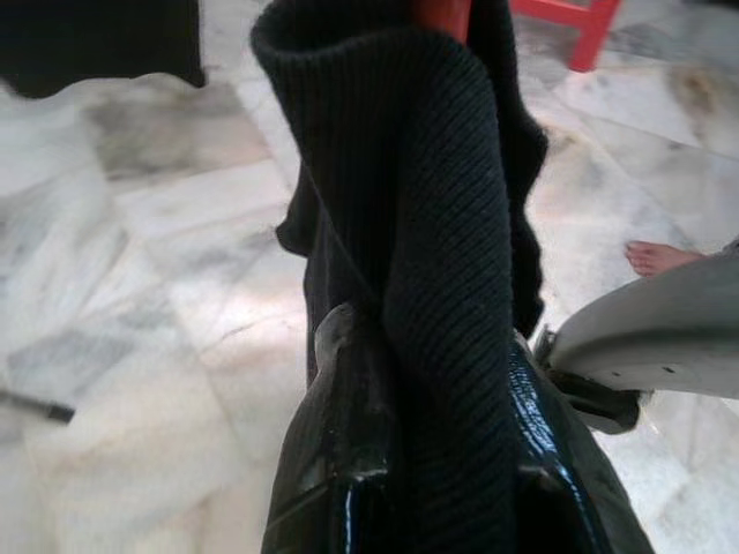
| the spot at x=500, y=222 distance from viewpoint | 0.06 meters. |
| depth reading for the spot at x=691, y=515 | 0.73 meters. |
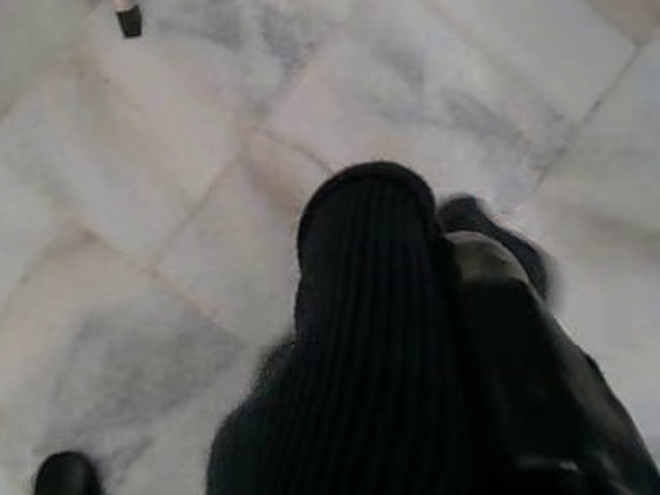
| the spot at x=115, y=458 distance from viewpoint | 0.68 meters. |
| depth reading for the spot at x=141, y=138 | 0.74 meters. |
